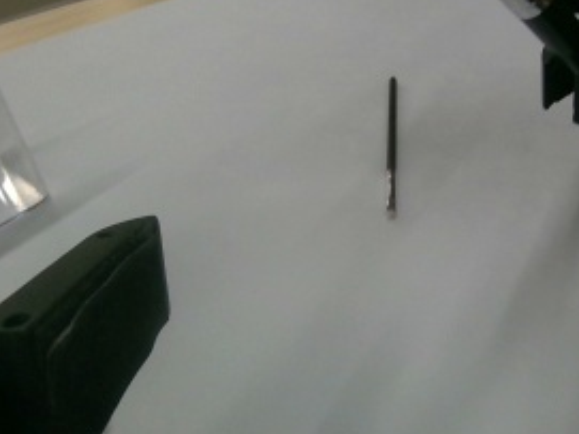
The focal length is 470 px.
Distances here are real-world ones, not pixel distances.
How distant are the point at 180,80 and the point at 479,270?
0.827 ft

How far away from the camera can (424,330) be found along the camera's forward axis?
206 mm

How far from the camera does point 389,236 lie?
245 millimetres

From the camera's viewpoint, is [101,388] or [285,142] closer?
[101,388]

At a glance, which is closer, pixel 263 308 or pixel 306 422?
pixel 306 422

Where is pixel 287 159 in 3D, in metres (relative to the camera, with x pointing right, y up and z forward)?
(-0.001, 0.036, 0.289)

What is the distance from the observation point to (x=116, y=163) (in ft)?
0.937

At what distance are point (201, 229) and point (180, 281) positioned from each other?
3.3cm

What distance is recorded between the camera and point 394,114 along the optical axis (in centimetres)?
31.8

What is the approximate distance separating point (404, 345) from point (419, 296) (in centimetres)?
2.8

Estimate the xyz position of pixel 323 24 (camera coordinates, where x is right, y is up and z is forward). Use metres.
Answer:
(0.033, 0.180, 0.426)

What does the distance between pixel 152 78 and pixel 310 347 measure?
0.248 meters

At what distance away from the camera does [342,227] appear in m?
0.249

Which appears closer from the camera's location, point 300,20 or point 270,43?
point 270,43

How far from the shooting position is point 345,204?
10.31 inches

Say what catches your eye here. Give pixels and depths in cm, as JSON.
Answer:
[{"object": "thin dark pencil-like stick", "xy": [392, 144], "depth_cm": 29.5}]

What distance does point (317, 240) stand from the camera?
0.244 meters

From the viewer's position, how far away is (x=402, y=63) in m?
0.377
